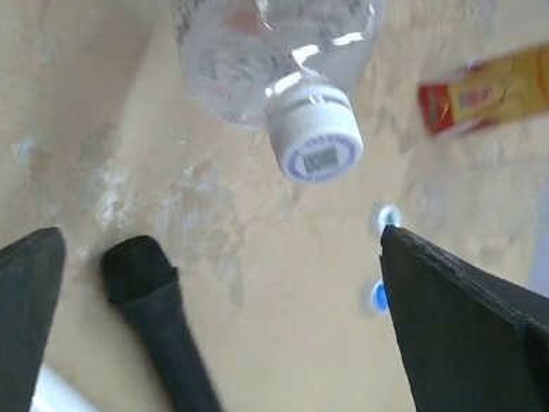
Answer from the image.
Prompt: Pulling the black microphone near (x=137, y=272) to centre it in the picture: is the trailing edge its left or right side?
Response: Left.

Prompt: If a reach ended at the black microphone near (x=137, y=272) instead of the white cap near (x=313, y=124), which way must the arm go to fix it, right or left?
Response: Right.

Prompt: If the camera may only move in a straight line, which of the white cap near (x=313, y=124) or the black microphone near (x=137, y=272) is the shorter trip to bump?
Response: The white cap.

